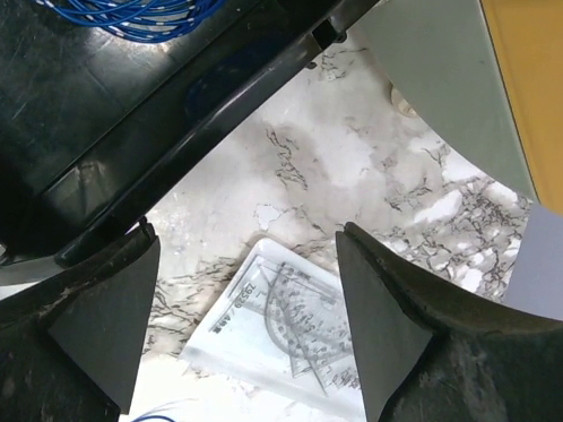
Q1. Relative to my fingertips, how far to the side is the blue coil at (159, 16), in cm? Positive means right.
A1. -3.6

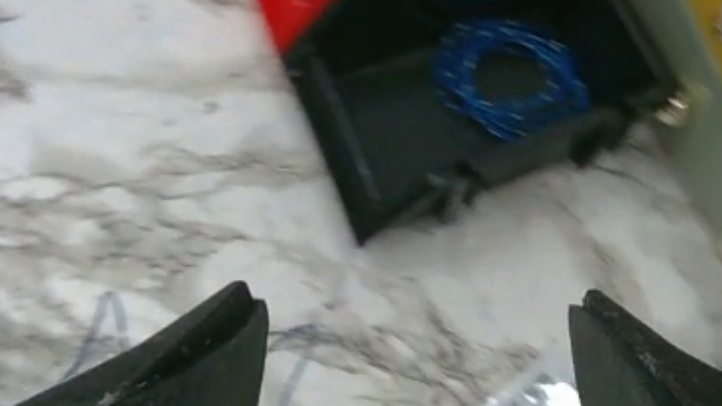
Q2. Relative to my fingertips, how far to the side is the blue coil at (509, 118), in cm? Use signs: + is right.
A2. 4.5

